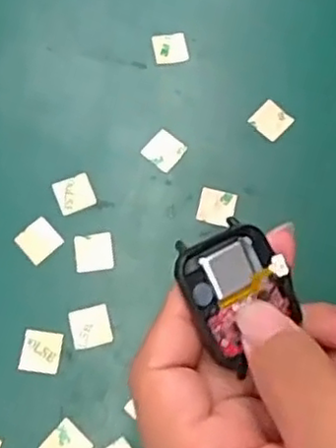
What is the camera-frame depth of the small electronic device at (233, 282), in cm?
23.1
